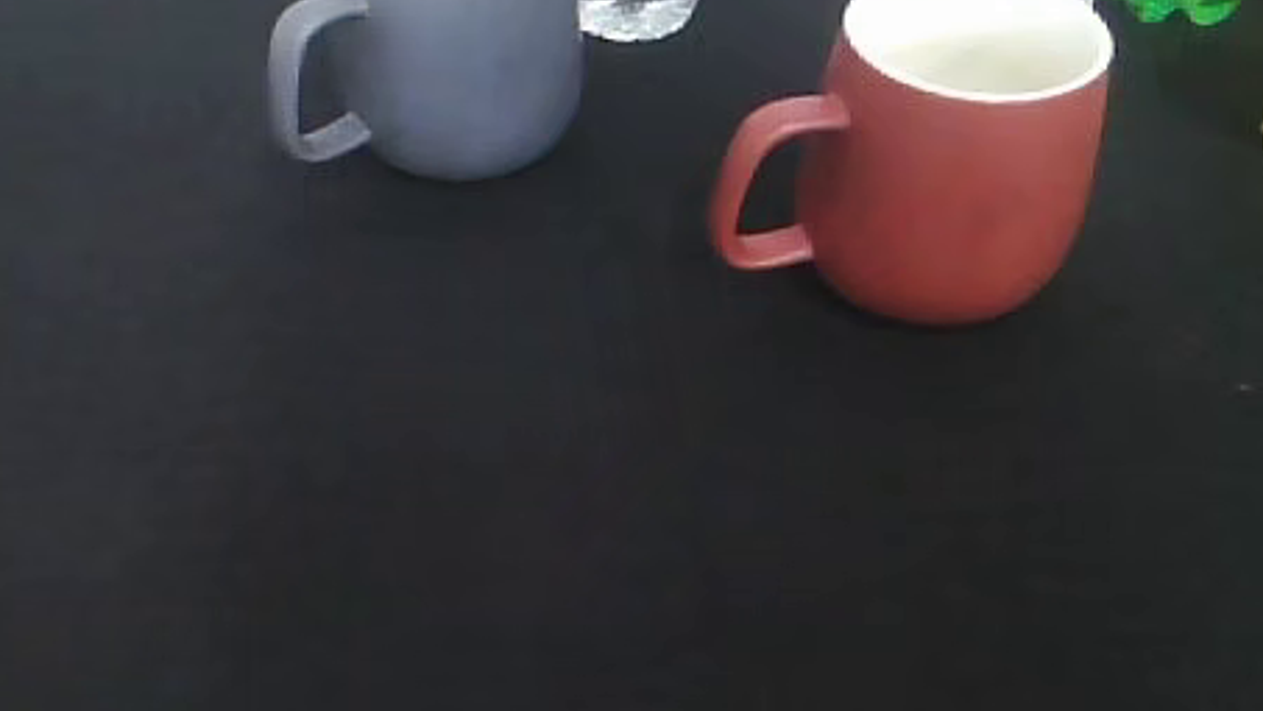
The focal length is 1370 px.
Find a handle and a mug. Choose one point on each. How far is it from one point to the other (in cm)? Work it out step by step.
Handle: at (793, 118), depth: about 41.5 cm
Mug: at (954, 121), depth: about 39.0 cm
Difference across the image: about 4.2 cm
Depth difference = 41.5 - 39.0 = 2.5 cm
Straight-line distance = sqrt(difference across the image^2 + depth difference^2) = sqrt(4.2^2 + 2.5^2) = 4.9 cm
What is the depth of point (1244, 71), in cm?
55.2
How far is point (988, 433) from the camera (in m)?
0.406
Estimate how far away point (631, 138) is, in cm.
52.1
